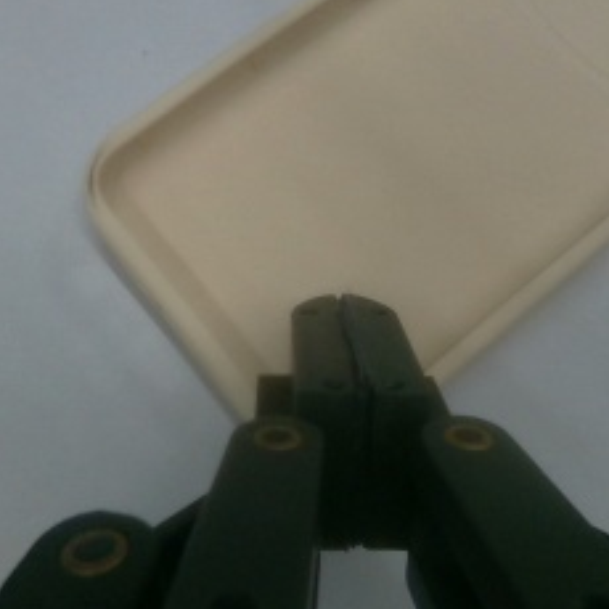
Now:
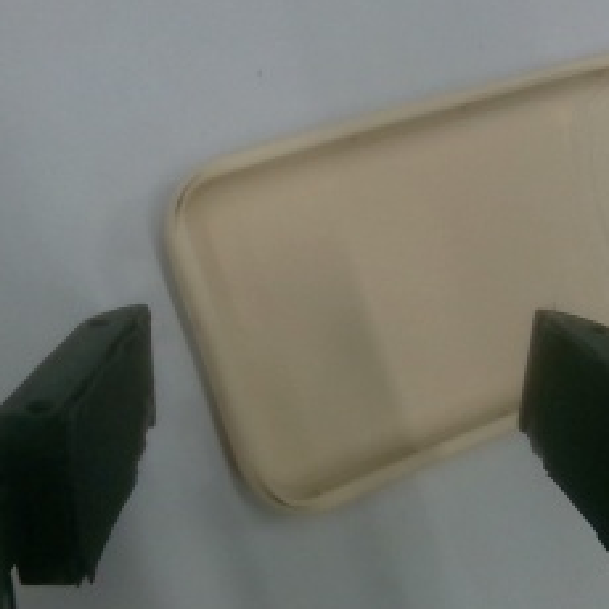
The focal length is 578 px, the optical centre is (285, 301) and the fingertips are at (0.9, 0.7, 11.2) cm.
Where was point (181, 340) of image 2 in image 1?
[152, 326]
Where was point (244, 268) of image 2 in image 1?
[192, 230]
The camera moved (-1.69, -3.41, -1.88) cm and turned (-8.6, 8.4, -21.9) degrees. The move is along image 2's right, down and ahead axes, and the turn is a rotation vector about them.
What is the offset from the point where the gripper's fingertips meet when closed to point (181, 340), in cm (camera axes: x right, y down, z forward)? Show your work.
Match in image 1: (152, 326)
Lens distortion: small
Without the rotation = (152, 326) rotated by (8.6, -8.4, 21.9) degrees = (76, 169)
Shift in y = 169 - 340 = -171 px
Pixels from centre = 169 - 301 = -132 px
Depth = (focal length * move down - pixels from centre * move ahead) / shift = (578 * (-3.41) - (-132) * (-1.88)) / (-171) = (-1970.98 - 248.16) / (-171) = -2219.14 / (-171) = 13.0 cm
Right of the camera = (x - centre x) * depth / focal length = (181 - 285) * 13.0 / 578 = -2.3 cm
Down from the camera = (y - centre y) * depth / focal length = (340 - 301) * 13.0 / 578 = 0.9 cm
From the fingertips = (right, down, depth) - fingertips = (-2.3, 0.9, 13.0) - (0.9, 0.7, 11.2) = (-3.2, 0.2, 1.8) cm
Between the fingers? no
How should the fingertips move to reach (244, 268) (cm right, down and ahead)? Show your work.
Match in image 1: (192, 230)
Lens distortion: small
Without the rotation = (192, 230) rotated by (8.6, -8.4, 21.9) degrees = (153, 89)
Shift in y = 89 - 268 = -179 px
Pixels from centre = 89 - 301 = -212 px
Depth = (focal length * move down - pixels from centre * move ahead) / shift = (578 * (-3.41) - (-212) * (-1.88)) / (-179) = (-1970.98 - 398.56) / (-179) = -2369.54 / (-179) = 13.2 cm
Right of the camera = (x - centre x) * depth / focal length = (244 - 285) * 13.2 / 578 = -0.9 cm
Down from the camera = (y - centre y) * depth / focal length = (268 - 301) * 13.2 / 578 = -0.8 cm
From the fingertips = (right, down, depth) - fingertips = (-0.9, -0.8, 13.2) - (0.9, 0.7, 11.2) = (-1.8, -1.5, 2.0) cm
Between the fingers? no
